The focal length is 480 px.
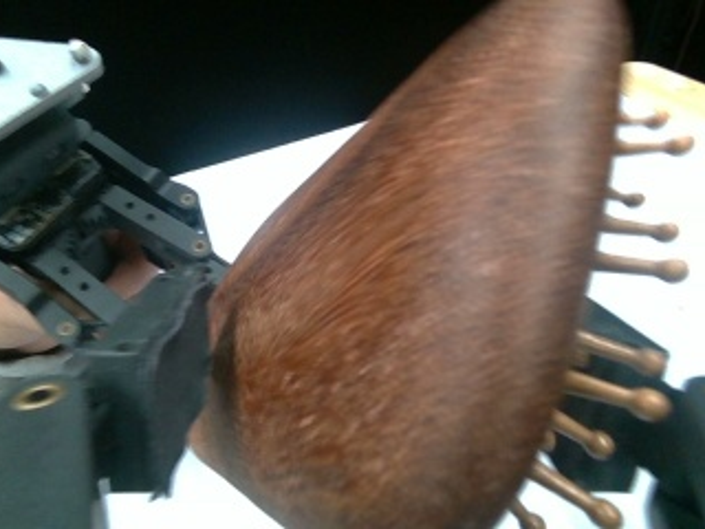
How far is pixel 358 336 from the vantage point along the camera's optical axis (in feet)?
0.27

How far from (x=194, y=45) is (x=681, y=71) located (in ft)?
3.90

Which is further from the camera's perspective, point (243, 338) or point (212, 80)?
point (212, 80)

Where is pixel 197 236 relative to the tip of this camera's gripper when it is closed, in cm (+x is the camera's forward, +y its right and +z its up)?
(6.9, -5.9, 1.7)

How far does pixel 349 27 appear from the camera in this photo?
2.756 feet

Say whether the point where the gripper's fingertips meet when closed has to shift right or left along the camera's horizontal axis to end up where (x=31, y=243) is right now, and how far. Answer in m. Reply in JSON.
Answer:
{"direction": "left", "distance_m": 0.117}

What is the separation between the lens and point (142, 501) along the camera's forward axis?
0.23 meters

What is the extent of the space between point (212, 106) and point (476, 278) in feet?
2.81

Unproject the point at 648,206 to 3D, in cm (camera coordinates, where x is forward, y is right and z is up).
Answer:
(34.2, 20.0, 4.0)

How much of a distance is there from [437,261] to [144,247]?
0.18 m

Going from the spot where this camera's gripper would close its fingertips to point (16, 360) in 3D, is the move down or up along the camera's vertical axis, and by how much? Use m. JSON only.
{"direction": "down", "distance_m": 0.047}

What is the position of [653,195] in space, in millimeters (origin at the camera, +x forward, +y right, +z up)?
(349, 207, 48)

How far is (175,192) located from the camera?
0.614 feet

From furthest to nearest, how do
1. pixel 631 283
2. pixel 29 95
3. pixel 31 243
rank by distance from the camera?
1. pixel 631 283
2. pixel 31 243
3. pixel 29 95

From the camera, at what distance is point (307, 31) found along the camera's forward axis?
0.81m

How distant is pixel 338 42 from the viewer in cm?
84.9

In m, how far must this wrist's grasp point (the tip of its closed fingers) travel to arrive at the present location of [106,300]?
0.10

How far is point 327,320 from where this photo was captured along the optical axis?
8.6cm

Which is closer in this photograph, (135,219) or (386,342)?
(386,342)

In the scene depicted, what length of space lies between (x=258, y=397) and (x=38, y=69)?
13.3 centimetres

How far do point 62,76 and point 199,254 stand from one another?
0.07 metres

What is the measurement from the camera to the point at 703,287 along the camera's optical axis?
288 millimetres

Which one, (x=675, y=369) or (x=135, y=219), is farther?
(x=675, y=369)

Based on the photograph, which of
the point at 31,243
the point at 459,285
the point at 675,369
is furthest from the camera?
the point at 675,369

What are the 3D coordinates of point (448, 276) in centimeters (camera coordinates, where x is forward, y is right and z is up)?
(7.4, 1.4, -0.2)

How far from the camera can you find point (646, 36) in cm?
120.6

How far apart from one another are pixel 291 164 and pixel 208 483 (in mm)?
283
